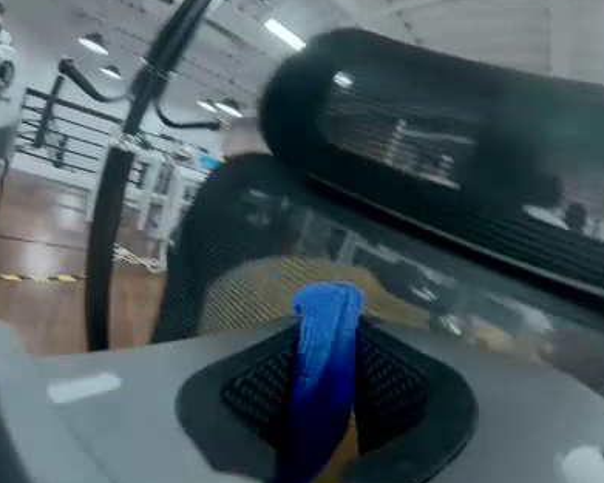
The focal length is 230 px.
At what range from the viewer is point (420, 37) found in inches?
68.06

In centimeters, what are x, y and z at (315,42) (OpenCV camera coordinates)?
(0.7, -16.3, 14.9)

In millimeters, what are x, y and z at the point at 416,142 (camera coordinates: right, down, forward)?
(75, -64, 132)

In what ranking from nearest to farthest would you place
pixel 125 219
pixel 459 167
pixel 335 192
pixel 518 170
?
pixel 518 170 → pixel 459 167 → pixel 335 192 → pixel 125 219

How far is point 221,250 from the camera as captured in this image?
0.745 ft

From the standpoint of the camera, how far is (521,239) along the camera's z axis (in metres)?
0.097

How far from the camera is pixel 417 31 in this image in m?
1.660

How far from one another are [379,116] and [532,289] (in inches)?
5.95

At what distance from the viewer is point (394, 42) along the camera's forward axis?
0.135 m

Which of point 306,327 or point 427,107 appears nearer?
point 306,327

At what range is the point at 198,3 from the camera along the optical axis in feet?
0.791

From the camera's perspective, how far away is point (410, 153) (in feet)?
0.447

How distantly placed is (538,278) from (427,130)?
11.5cm

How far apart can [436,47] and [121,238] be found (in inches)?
149.17

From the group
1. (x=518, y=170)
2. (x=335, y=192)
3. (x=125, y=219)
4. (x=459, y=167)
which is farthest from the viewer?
(x=125, y=219)

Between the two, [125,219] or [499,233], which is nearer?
[499,233]

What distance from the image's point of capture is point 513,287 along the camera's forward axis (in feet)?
0.335

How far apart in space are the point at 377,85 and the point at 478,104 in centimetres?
7.4

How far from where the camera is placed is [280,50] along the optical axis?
9.268ft

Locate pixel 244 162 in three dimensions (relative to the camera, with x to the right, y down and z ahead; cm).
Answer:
(-6.1, -8.0, 23.1)

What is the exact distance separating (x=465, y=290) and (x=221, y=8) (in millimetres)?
3959

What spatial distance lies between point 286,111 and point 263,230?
10.5cm

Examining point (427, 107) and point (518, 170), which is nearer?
point (518, 170)
